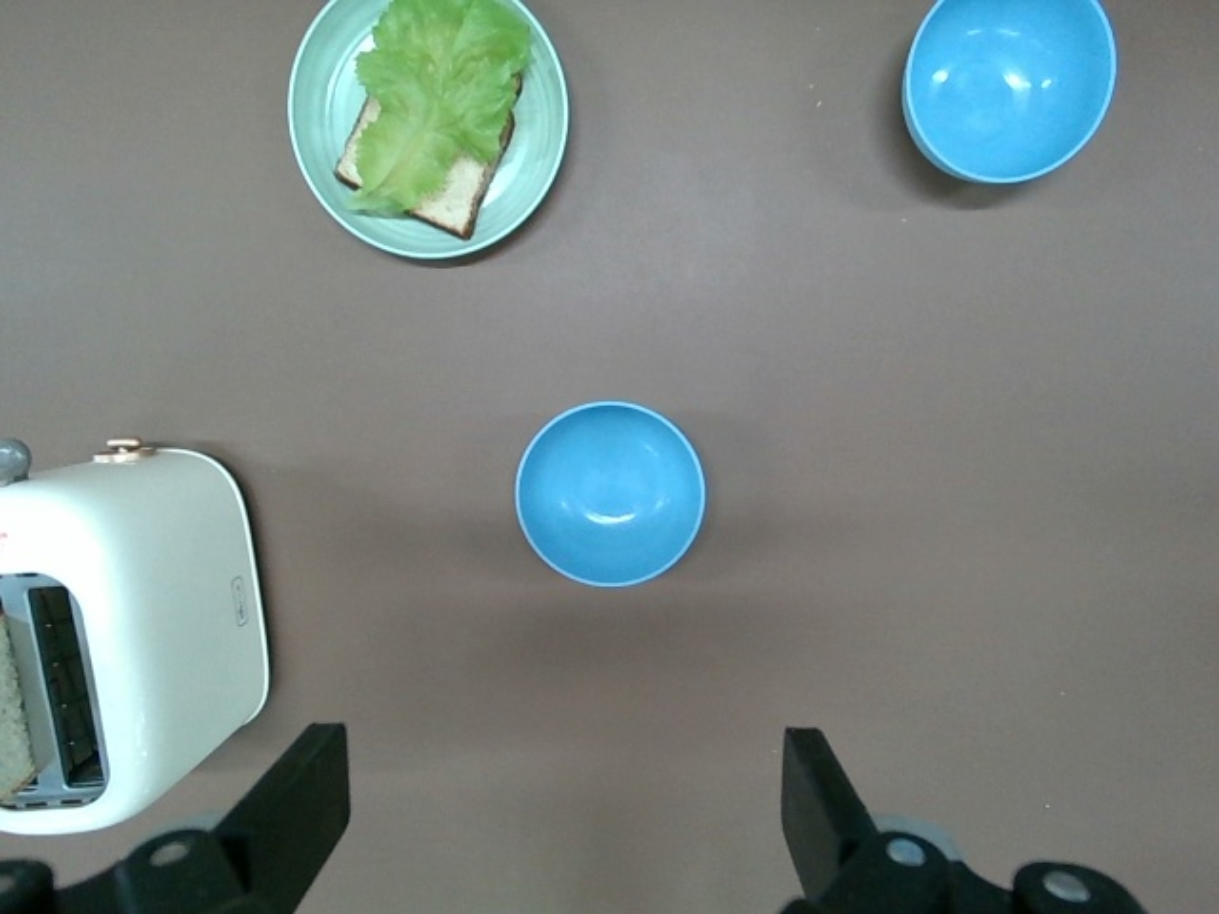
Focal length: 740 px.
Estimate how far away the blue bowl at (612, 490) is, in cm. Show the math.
Physical size ≈ 13.5 cm
Edge pixels: (517, 494), (703, 494)
Size in the image = 703 - 517 = 186 px
Depth = focal length · physical size / size in the image = 740 · 13.5 / 186 = 53.7 cm
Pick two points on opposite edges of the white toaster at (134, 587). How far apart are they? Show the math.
Physical size ≈ 25.5 cm
Edge pixels: (134, 438), (134, 814)
Size in the image = 814 - 438 = 376 px
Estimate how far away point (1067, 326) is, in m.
0.546
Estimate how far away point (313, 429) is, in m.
0.576
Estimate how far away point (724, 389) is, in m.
0.562
